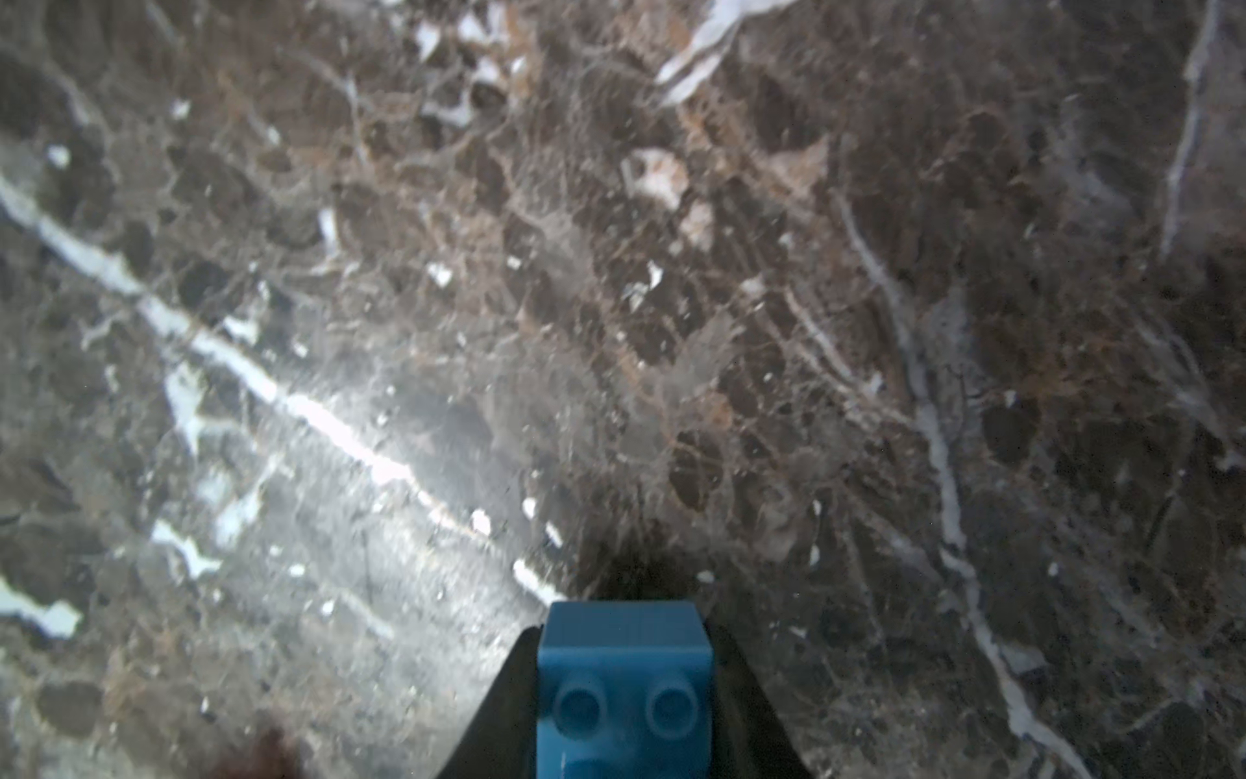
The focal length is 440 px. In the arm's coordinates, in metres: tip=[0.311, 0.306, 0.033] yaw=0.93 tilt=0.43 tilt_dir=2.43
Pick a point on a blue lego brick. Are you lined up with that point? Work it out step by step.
Blue lego brick: at (623, 687)
Spot straight below the gripper: (619, 649)
Gap right in the picture: about 0.000 m
Gap up in the picture: about 0.004 m
Picture right, in the arm's axes = (cos(yaw), sin(yaw)) = (cos(0.93), sin(0.93)) = (0.598, 0.802)
Picture up, in the arm's axes = (-sin(yaw), cos(yaw)) = (-0.802, 0.598)
Move = gap right * picture right + gap up * picture up = 0.000 * (0.598, 0.802) + 0.004 * (-0.802, 0.598) = (-0.003, 0.002) m
New position = tip + move = (0.311, 0.306) + (-0.003, 0.002) = (0.308, 0.308) m
Distance to move = sqrt((-0.003)^2 + 0.002^2) = 0.004 m
Lined up (within 0.02 m)? 0.004 < 0.02, so yes
